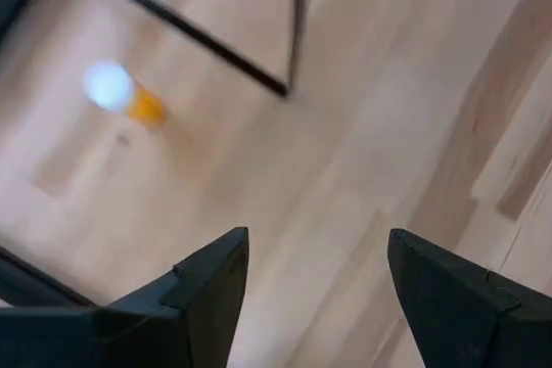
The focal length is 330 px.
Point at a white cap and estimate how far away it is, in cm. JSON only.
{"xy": [109, 86], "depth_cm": 19.1}
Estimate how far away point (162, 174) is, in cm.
26.0
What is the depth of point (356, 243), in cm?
26.5
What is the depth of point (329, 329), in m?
0.263
